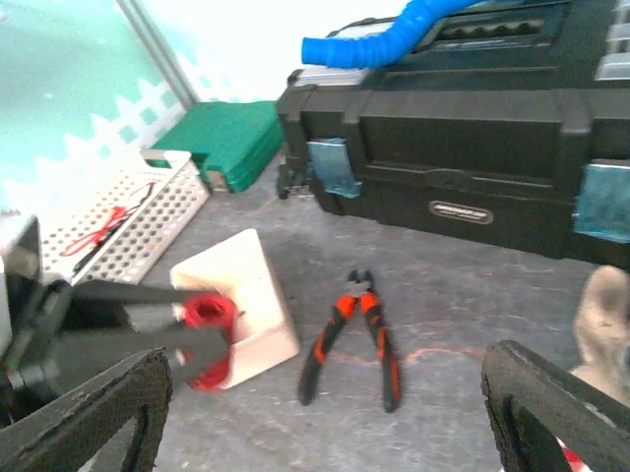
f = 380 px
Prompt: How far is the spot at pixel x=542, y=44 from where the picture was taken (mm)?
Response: It's 296 mm away.

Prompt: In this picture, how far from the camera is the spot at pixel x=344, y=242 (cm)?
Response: The depth is 48.1 cm.

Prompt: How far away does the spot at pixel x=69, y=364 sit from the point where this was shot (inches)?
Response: Estimated at 7.0 in.

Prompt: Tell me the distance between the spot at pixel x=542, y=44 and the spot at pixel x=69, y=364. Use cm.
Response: About 38.0 cm, straight-line.

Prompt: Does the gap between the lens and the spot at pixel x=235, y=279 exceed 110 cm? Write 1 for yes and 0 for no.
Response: 0

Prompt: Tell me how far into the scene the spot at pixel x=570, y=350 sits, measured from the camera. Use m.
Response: That's 0.319 m.

